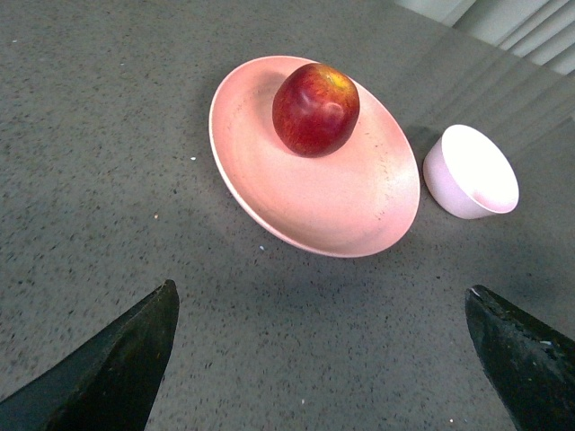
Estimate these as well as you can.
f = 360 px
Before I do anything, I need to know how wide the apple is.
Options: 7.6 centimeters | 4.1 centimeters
7.6 centimeters
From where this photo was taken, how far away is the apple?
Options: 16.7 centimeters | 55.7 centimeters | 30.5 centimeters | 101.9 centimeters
30.5 centimeters
